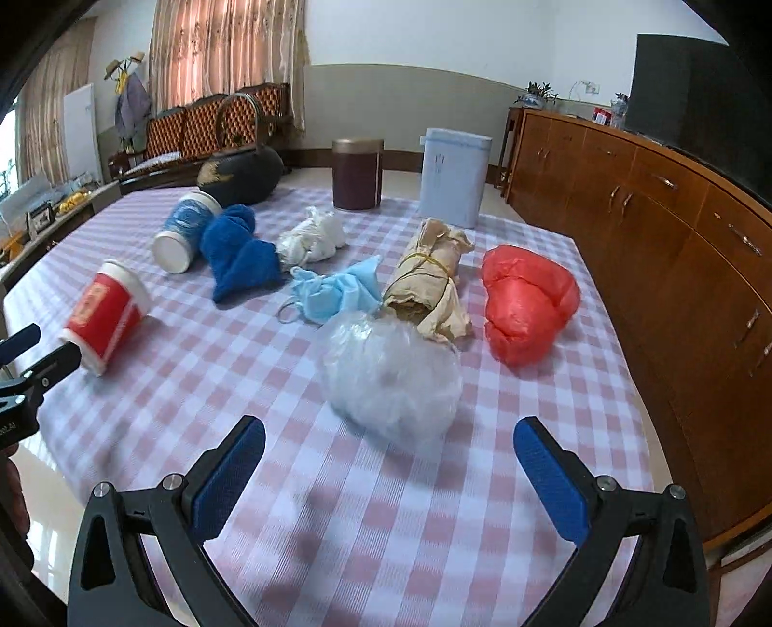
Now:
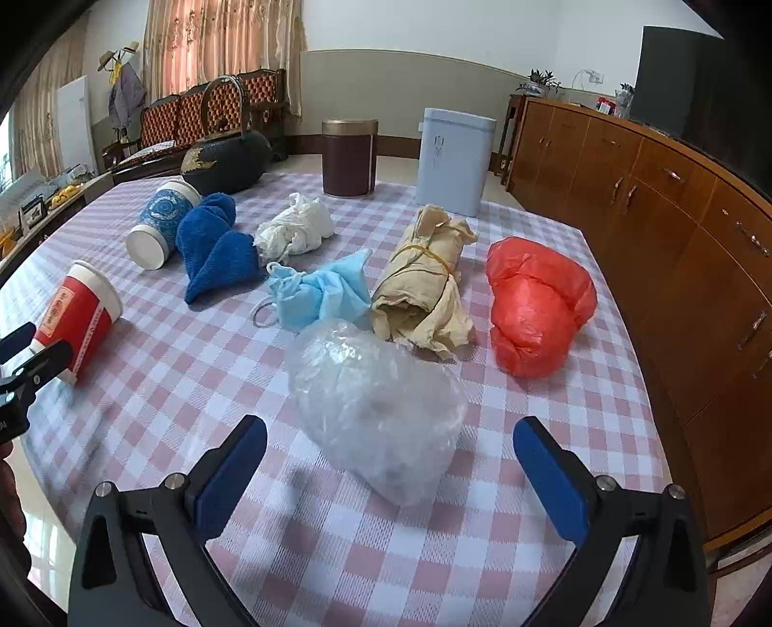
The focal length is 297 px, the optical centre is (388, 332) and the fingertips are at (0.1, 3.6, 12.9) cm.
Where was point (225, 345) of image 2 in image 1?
[252, 338]
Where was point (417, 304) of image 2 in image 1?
[422, 302]
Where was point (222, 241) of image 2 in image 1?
[247, 248]
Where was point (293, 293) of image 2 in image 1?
[318, 291]
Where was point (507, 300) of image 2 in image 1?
[499, 298]
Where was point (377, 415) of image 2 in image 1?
[392, 383]
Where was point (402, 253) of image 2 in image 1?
[408, 260]
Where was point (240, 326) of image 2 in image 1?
[266, 322]
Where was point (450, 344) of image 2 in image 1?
[451, 336]
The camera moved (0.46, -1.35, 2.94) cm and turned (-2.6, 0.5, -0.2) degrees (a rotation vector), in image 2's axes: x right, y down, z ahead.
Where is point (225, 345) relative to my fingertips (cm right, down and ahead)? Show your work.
In image 1: (252, 338)
Lens distortion: too large to triangulate
Depth by eye ≈ 17.1 cm
Right of the camera ≈ -10.6 cm
Down from the camera ≈ 0.9 cm
From the fingertips = (right, down, depth) - fingertips = (-10.6, 0.9, 17.1) - (0.1, 3.6, 12.9) = (-10.7, -2.7, 4.2) cm
Between the fingers? no
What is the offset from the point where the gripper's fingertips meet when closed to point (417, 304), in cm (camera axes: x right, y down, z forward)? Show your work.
In image 1: (422, 302)
Lens distortion: small
With the camera's turn undone = (422, 302) rotated by (2.6, -0.5, 0.2) degrees = (420, 288)
Shift in y = 288 - 304 = -16 px
Pixels from centre = 288 - 332 = -44 px
Depth = (focal length * move down - pixels from centre * move ahead) / shift = (297 * (-1.35) - (-44) * 2.94) / (-16) = (-400.95 - (-129.36)) / (-16) = -271.59 / (-16) = 17.0 cm
Right of the camera = (x - centre x) * depth / focal length = (417 - 388) * 17.0 / 297 = 1.7 cm
Down from the camera = (y - centre y) * depth / focal length = (304 - 332) * 17.0 / 297 = -1.6 cm
From the fingertips = (right, down, depth) - fingertips = (1.7, -1.6, 17.0) - (0.1, 3.6, 12.9) = (1.6, -5.2, 4.1) cm
Between the fingers? no
